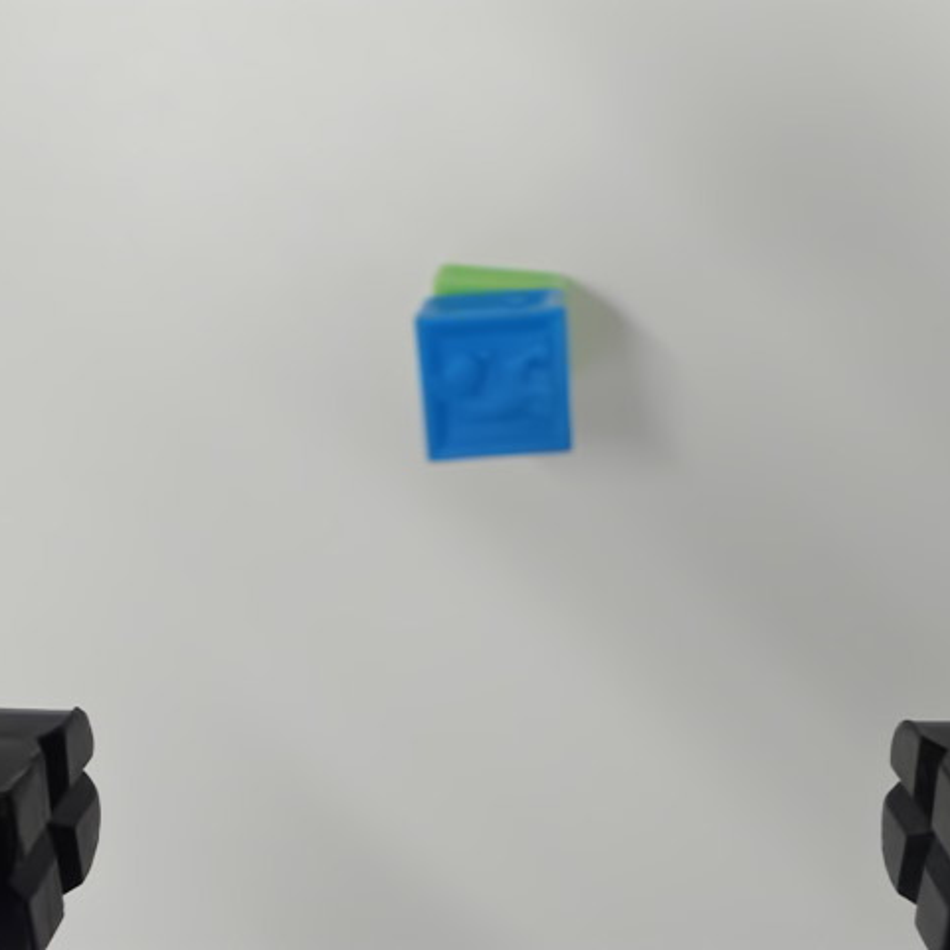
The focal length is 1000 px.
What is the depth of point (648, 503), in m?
0.479
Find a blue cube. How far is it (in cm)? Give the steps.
Pixel: (489, 347)
Edges: (422, 379), (567, 368)
Apparent size = sqrt((567 - 422)^2 + (379 - 368)^2) = 145 px
Real size: about 5.2 cm
Depth = focal length * real size / apparent size = 1000 * 5.2 / 145 = 35.9 cm
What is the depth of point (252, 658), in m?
0.502
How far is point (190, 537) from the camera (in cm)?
48.4
